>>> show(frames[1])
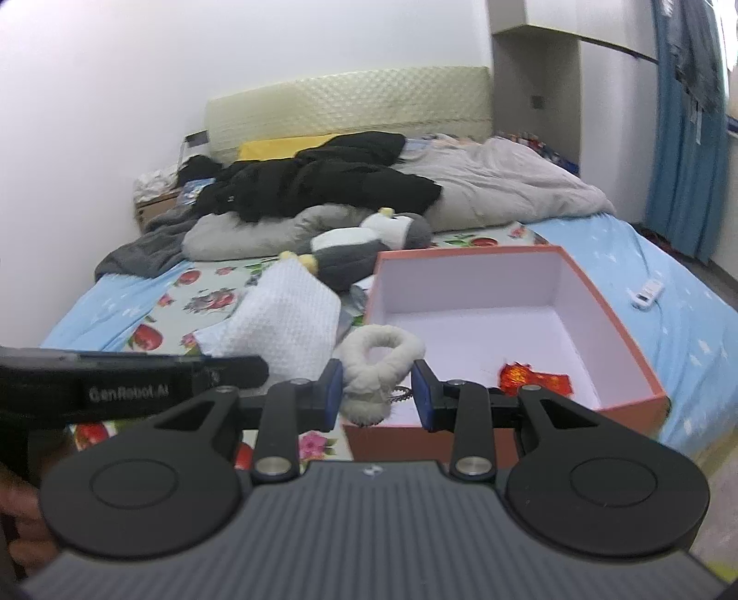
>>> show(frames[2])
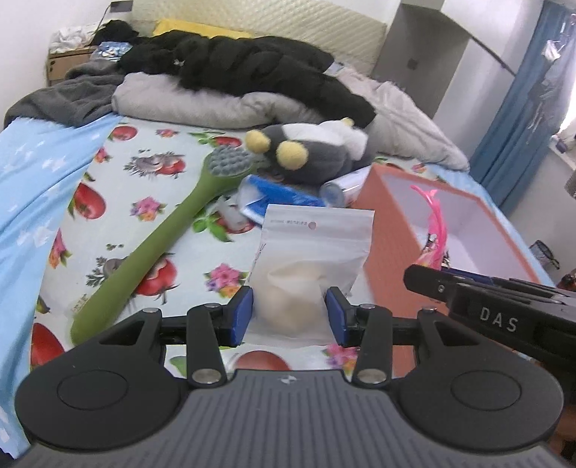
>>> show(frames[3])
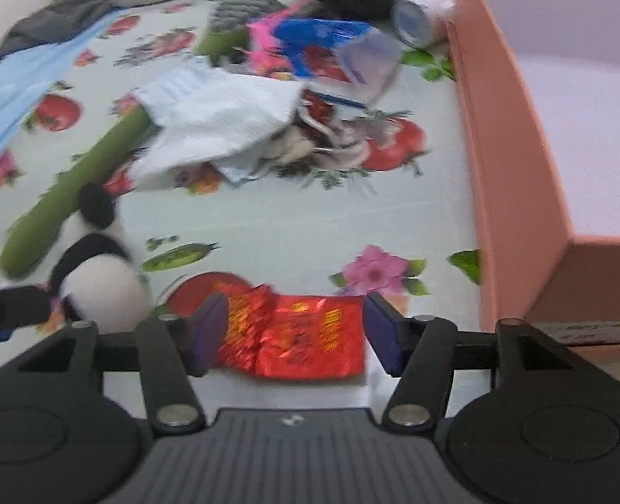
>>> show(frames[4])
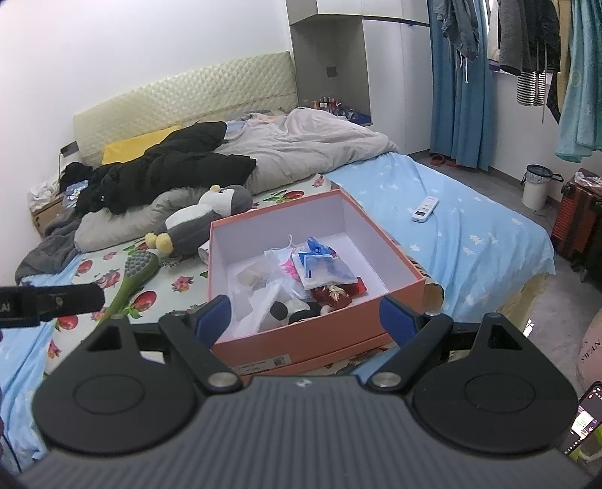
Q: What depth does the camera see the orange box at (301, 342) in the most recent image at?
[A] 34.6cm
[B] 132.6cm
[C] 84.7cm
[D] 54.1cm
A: [A] 34.6cm
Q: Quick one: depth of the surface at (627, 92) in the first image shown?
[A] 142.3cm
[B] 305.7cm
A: [A] 142.3cm
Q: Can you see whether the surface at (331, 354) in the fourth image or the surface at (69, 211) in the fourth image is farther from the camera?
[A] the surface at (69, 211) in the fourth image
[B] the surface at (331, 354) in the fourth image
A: [A] the surface at (69, 211) in the fourth image
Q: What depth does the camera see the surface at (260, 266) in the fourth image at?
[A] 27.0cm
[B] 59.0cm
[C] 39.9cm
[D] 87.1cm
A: [B] 59.0cm
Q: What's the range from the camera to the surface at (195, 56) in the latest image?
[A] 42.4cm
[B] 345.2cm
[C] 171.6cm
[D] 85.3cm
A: [C] 171.6cm
